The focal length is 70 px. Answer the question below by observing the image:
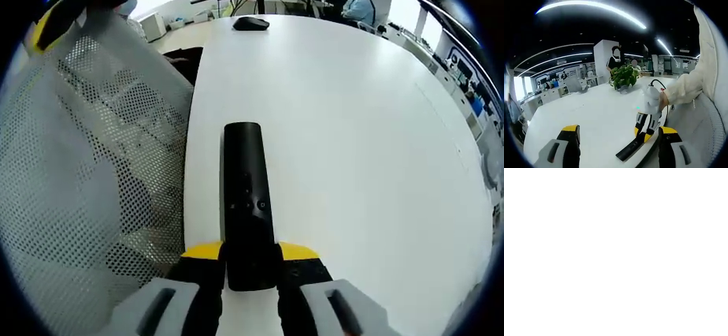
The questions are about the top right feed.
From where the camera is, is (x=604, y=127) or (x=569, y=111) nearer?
(x=604, y=127)

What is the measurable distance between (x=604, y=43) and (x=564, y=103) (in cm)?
293.6

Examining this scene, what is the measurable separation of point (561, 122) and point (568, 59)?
564.5cm

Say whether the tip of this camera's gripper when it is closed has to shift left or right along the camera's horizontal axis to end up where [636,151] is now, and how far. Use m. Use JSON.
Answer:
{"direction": "right", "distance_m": 0.061}

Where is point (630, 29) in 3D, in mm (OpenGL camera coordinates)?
(434, 2413, -2206)

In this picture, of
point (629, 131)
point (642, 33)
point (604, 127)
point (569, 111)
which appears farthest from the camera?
point (642, 33)

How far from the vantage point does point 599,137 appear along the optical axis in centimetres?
26.6

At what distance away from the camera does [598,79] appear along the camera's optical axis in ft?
10.526

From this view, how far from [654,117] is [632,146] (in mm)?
128

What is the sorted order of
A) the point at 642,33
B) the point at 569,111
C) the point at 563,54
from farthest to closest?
1. the point at 563,54
2. the point at 642,33
3. the point at 569,111

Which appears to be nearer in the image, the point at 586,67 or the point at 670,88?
the point at 670,88

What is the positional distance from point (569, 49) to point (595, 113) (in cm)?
441.5

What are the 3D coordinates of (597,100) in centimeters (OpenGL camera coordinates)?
(-20.6, -9.4, -66.5)

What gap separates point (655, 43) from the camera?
3.013 metres

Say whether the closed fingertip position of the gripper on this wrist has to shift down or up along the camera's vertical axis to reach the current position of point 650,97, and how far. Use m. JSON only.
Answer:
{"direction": "up", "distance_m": 0.032}

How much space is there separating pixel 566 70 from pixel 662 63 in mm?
7175

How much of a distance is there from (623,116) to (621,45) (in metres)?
3.758

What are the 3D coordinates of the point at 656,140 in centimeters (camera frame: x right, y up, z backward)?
(14.2, -19.6, -21.6)

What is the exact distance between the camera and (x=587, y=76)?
3.297m

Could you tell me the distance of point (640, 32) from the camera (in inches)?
92.12

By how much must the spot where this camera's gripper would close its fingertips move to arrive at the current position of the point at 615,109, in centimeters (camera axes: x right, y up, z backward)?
(-2.8, -8.0, -36.5)

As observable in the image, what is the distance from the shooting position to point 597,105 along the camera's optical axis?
1.837 ft

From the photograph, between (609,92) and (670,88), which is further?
(609,92)

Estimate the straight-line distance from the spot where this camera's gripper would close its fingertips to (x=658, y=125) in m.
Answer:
0.160

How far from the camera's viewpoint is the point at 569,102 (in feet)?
2.198

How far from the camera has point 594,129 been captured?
12.53 inches

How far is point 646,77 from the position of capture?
1.508 metres
